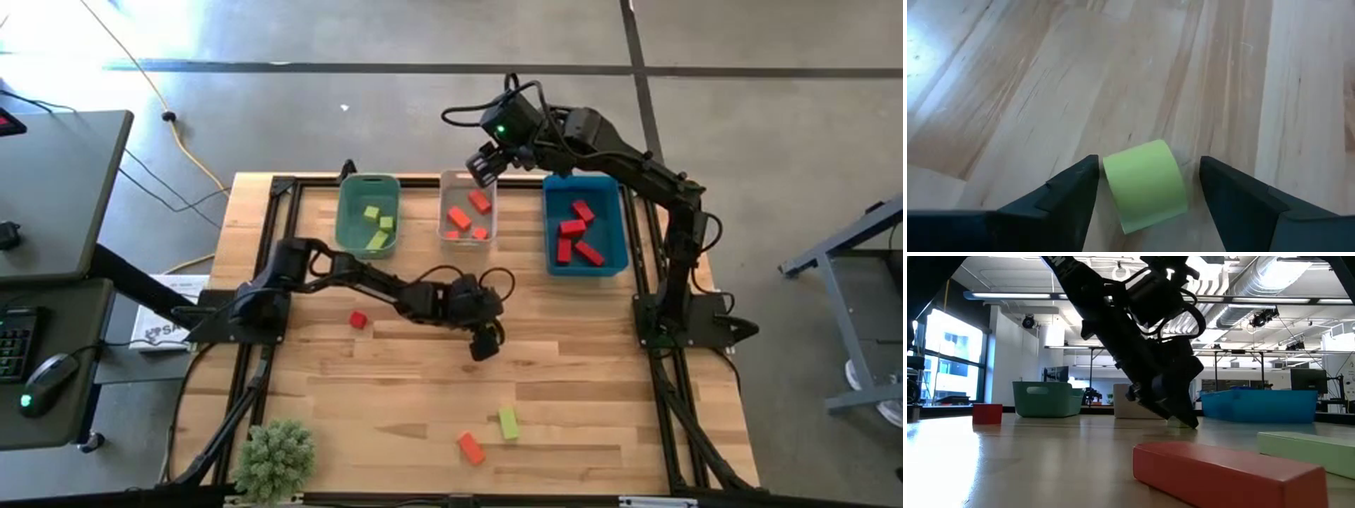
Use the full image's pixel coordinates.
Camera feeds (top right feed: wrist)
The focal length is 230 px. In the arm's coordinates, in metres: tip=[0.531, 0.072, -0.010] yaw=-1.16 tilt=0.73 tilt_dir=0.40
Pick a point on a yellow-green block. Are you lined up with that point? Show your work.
Yellow-green block: at (1144, 183)
Spot straight below the gripper: (1153, 167)
Gap right in the picture ~ -0.006 m
Gap up in the picture ~ -0.011 m
Picture right, in the arm's axes = (cos(yaw), sin(yaw)) = (cos(-1.16), sin(-1.16)) = (0.399, -0.917)
Picture up, in the arm's axes = (-sin(yaw), cos(yaw)) = (0.917, 0.399)
Move = gap right * picture right + gap up * picture up = -0.006 * (0.399, -0.917) + (-0.011) * (0.917, 0.399) = (-0.012, 0.001) m
Goal = tip + move = (0.531, 0.072) + (-0.012, 0.001) = (0.519, 0.073) m
Distance to move = sqrt((-0.012)**2 + 0.001**2) = 0.012 m
Lined up (within 0.02 m)? 0.012 < 0.02, so yes
